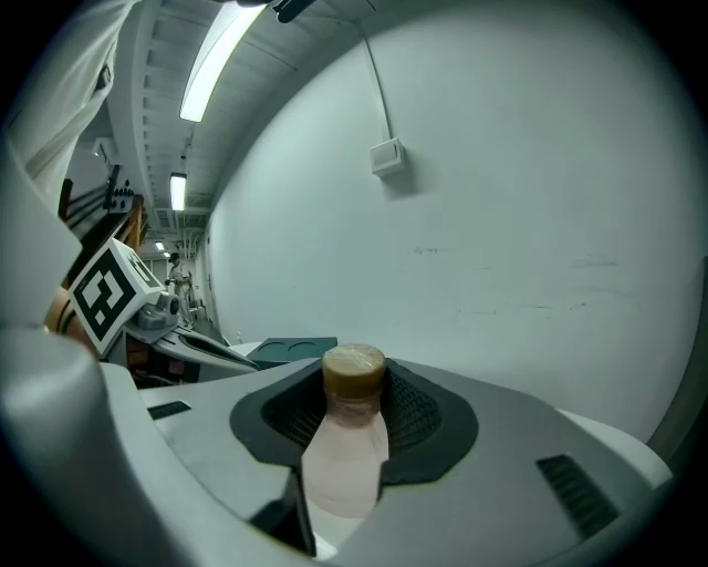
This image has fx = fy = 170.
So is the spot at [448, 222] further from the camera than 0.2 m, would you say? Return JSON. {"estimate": true}
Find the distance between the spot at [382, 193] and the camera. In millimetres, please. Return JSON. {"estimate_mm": 453}
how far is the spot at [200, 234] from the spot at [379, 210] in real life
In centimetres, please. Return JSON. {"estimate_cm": 541.8}
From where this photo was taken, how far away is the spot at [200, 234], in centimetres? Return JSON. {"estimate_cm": 358.5}
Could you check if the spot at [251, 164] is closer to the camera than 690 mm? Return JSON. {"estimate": false}
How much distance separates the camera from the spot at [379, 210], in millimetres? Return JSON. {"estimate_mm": 463}
